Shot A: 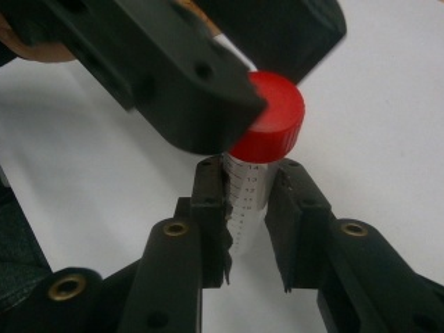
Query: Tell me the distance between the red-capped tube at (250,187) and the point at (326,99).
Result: 223 millimetres
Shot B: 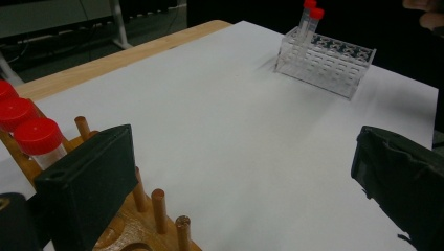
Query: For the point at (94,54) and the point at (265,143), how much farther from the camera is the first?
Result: 1308 millimetres
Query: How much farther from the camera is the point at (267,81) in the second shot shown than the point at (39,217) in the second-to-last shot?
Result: 224 millimetres
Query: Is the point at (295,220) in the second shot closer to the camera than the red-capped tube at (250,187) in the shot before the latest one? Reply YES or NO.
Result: NO
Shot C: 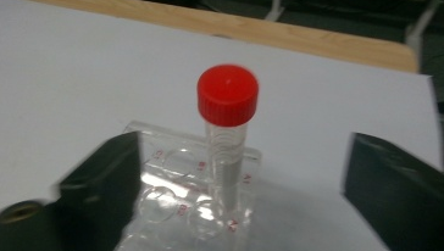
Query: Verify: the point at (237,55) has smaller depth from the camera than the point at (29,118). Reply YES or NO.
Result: NO
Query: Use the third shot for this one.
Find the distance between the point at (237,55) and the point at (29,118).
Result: 229 millimetres
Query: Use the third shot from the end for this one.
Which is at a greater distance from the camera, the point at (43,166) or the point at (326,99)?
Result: the point at (326,99)
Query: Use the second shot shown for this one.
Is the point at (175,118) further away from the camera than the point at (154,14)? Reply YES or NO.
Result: NO
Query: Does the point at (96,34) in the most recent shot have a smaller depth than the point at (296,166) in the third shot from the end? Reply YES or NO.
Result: NO
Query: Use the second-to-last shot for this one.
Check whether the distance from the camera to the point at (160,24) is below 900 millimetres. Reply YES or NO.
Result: NO
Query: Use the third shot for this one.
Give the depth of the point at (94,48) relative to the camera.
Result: 335 millimetres
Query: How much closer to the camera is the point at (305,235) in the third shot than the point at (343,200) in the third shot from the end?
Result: 42 millimetres
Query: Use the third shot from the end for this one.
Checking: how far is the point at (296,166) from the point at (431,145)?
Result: 213 millimetres
